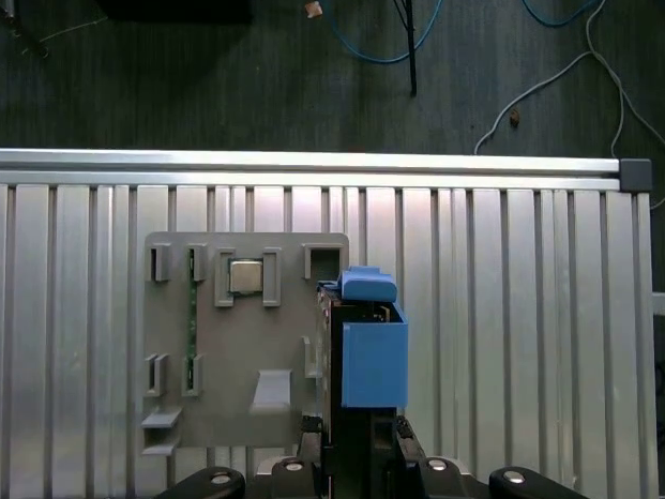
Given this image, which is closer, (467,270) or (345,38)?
(467,270)

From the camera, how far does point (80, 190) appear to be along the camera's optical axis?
42.4cm

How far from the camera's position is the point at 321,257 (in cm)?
43.5

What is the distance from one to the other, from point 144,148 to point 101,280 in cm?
94.1

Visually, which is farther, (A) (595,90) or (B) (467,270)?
(A) (595,90)

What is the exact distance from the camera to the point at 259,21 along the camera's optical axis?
4.242 ft

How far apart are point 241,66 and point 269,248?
1.041 meters

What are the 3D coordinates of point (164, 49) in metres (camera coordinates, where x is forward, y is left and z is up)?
(1.267, 0.506, 0.601)

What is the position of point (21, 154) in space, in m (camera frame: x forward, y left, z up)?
(0.420, 0.312, 0.095)

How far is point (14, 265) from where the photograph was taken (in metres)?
0.416

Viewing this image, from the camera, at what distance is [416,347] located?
449 millimetres

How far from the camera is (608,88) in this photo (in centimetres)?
138.6

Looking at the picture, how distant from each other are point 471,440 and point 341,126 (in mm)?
1031

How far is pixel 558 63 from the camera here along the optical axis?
4.506ft

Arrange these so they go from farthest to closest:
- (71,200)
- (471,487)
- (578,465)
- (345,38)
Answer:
(345,38) > (578,465) > (71,200) > (471,487)

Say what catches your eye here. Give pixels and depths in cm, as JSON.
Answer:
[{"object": "disk", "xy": [372, 361], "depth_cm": 12.1}]

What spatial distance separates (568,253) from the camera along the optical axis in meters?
0.471

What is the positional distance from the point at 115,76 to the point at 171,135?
0.809 feet
